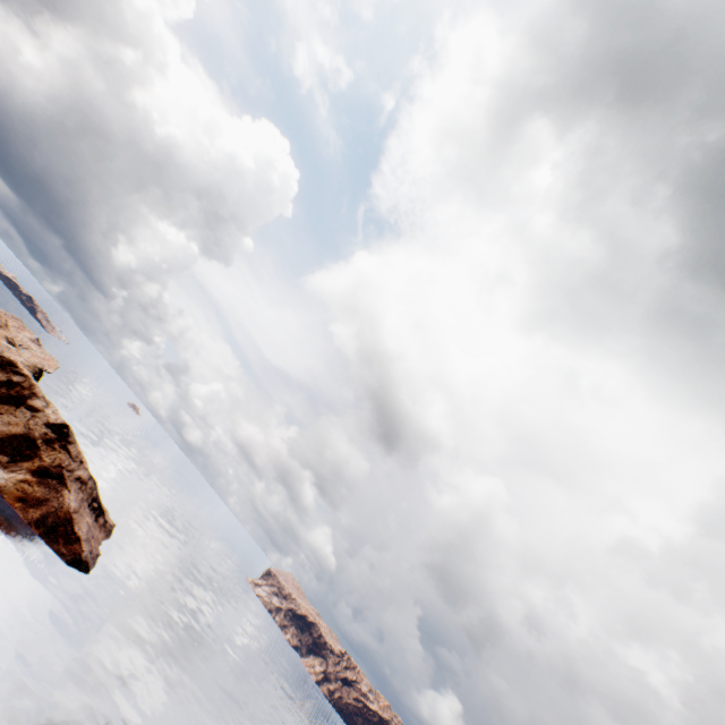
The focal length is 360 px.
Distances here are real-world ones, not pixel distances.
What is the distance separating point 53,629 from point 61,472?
2220 cm

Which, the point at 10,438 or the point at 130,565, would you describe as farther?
the point at 130,565

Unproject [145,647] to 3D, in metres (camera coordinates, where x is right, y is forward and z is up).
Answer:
(-31.59, 52.78, -41.48)

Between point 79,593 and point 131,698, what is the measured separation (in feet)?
48.5

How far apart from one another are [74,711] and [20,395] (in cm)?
4215

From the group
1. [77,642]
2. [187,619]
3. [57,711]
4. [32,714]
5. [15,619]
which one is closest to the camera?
[32,714]

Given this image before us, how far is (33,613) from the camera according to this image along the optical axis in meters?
38.3

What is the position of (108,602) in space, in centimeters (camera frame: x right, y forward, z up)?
(-3692, 5262, -3478)

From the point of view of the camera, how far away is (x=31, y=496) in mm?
50219

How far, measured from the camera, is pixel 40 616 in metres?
38.8

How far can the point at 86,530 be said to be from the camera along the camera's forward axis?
54688mm

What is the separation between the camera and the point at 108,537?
67938mm

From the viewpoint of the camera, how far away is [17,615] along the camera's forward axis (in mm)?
36250

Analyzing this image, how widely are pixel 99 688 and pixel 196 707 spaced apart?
71.1ft

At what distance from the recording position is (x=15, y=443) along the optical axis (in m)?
51.6

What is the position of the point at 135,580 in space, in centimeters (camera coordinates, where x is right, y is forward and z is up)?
(-4112, 6562, -3948)

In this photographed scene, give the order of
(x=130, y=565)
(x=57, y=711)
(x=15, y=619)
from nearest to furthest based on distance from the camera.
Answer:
(x=57, y=711) < (x=15, y=619) < (x=130, y=565)

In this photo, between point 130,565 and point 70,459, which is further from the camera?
point 130,565

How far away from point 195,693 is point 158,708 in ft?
42.8

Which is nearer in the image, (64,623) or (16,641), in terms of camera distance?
(16,641)

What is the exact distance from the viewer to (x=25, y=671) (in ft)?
107

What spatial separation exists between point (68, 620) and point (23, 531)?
43.5 ft

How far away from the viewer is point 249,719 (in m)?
66.2
